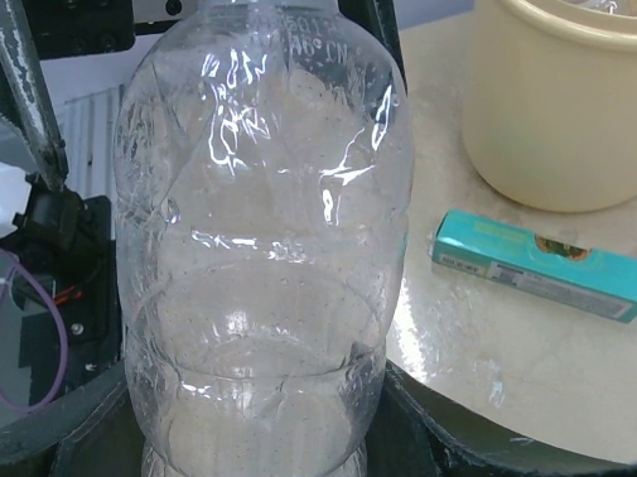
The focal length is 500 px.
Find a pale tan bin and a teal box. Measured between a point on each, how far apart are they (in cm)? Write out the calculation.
Pale tan bin: pixel (560, 102), depth ≈ 37.4 cm
Teal box: pixel (611, 285), depth ≈ 43.0 cm
Gap in the image plane ≈ 15.9 cm
Depth gap = 43.0 - 37.4 = 5.6 cm
Straight-line distance = √(gap in the image plane² + depth gap²) = √(15.9² + 5.6²) = 16.9 cm
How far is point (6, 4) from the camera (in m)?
0.108
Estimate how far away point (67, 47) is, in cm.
16.7
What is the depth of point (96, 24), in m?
0.166
